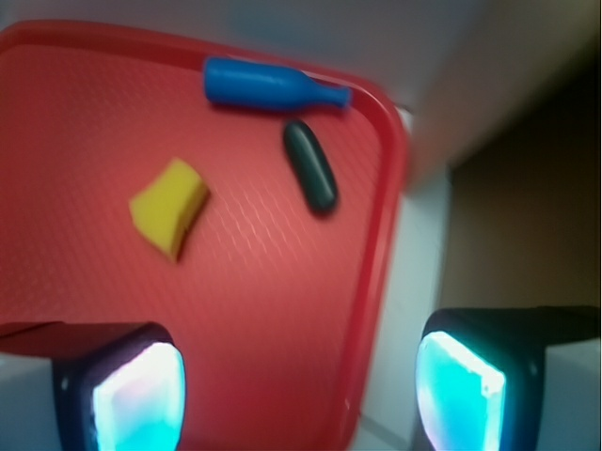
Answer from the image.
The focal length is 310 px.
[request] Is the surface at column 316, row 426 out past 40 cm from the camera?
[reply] Nope.
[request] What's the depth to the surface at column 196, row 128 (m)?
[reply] 0.266 m.
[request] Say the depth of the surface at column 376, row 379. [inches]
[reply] Estimated at 9.3 in.
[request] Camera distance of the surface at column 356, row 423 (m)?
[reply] 0.220 m or so.
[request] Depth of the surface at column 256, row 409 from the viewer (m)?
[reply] The surface at column 256, row 409 sits about 0.230 m away.
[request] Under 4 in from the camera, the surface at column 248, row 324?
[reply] Nope.
